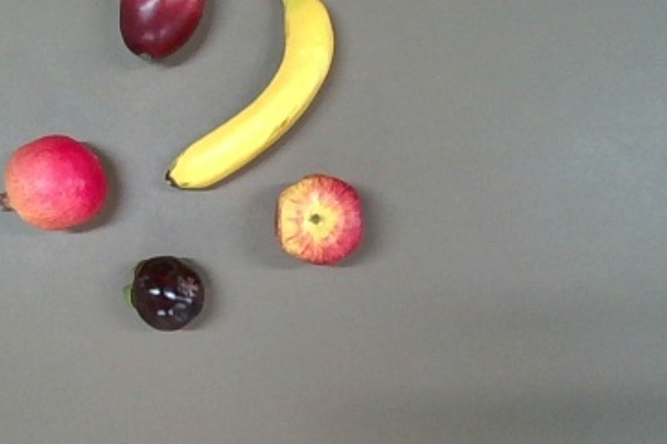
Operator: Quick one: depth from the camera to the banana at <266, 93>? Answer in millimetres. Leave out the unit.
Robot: 558
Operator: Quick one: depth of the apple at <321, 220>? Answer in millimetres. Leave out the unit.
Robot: 537
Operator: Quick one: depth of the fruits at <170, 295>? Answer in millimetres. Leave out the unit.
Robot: 566
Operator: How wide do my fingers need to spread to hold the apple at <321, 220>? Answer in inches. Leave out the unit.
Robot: 2.6
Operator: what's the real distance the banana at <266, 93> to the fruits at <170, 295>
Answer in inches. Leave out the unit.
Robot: 6.9
